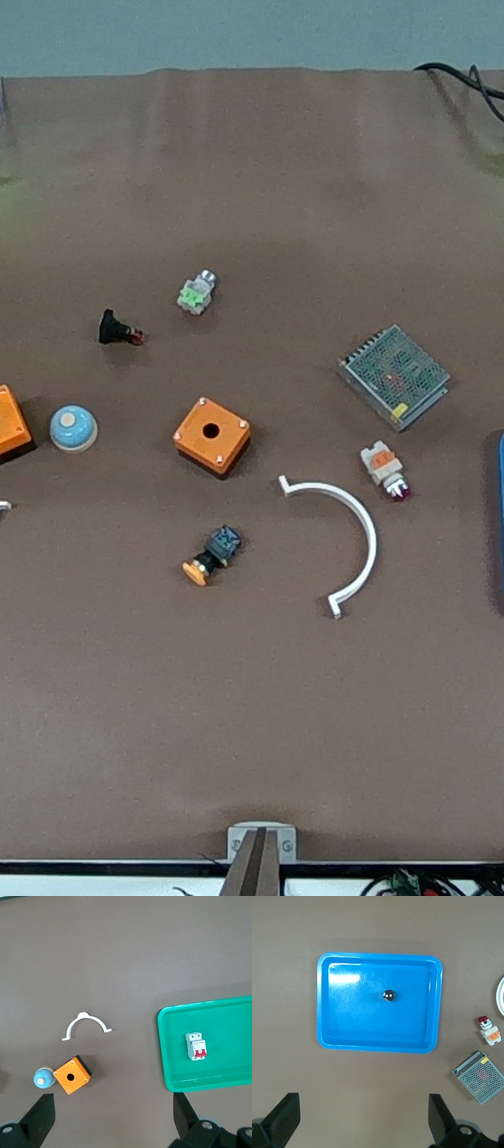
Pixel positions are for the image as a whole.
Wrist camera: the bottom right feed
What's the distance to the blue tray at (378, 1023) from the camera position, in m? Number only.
0.633
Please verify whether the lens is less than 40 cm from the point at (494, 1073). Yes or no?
No
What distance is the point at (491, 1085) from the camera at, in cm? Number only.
61.5
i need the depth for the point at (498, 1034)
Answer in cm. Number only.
60.5
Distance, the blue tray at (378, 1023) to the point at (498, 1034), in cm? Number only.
33.6
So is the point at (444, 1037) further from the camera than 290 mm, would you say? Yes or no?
Yes
